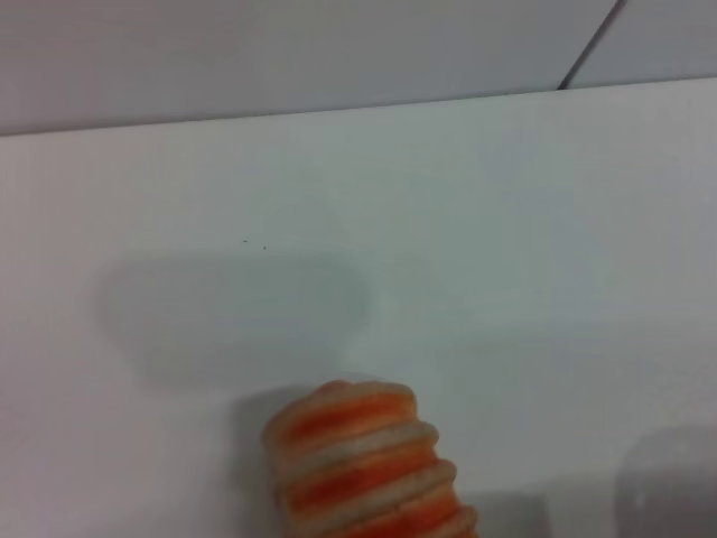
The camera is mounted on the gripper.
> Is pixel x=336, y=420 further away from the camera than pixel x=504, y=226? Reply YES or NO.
NO
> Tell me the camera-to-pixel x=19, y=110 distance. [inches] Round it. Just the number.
11
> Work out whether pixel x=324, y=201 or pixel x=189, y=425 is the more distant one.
pixel x=324, y=201
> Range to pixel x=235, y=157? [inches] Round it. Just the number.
12
